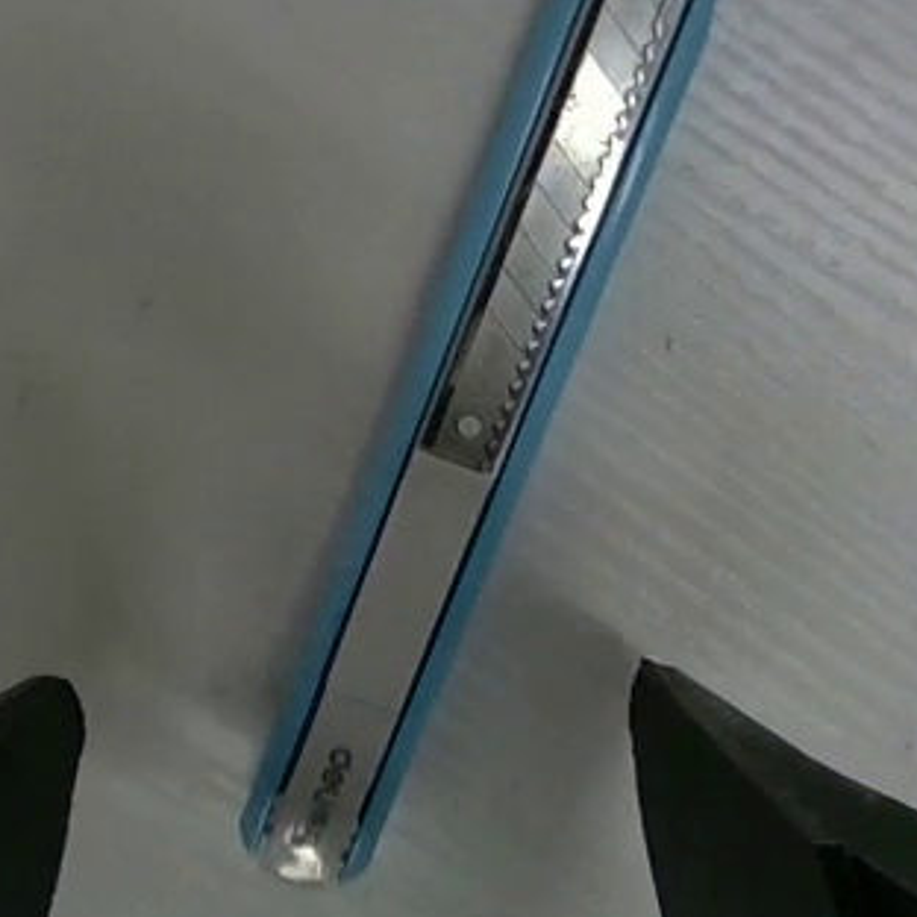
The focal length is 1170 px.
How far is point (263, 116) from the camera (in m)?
0.134
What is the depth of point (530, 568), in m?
0.150
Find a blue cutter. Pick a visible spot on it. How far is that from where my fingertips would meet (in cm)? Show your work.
Where the fingertips would meet: at (352, 696), depth ≈ 14.9 cm
Blue cutter: at (618, 36), depth ≈ 12.8 cm
Forward = object depth - fingertip depth = 12.8 - 14.9 = -2.1 cm
Right of the fingertips ≈ 3.0 cm
Down from the fingertips ≈ -7.6 cm
Distance = sqrt(forward^2 + right^2 + down^2) = sqrt((-2.1)^2 + 3.0^2 + (-7.6)^2) = 8.4 cm
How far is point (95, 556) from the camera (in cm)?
15.1
